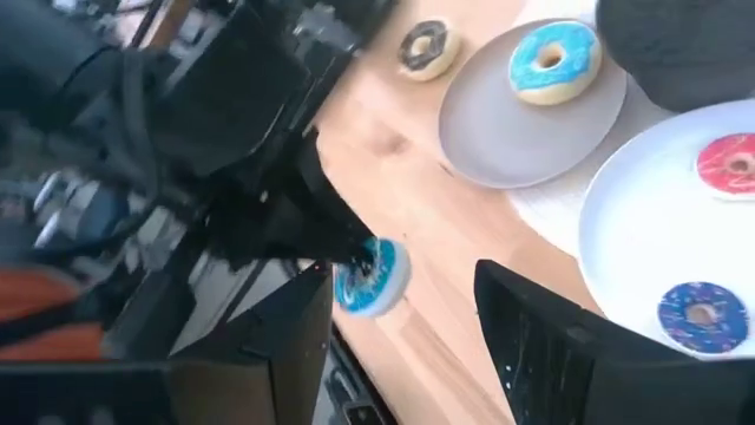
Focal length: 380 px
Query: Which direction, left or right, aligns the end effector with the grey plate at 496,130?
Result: Right.
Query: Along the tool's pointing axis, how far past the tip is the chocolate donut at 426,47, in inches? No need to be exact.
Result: About 17 in.
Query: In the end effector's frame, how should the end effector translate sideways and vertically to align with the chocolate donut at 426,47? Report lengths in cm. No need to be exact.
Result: Right by 5 cm, then up by 8 cm.
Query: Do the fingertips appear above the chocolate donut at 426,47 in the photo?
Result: No.
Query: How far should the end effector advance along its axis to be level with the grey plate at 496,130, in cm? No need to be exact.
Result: About 32 cm.
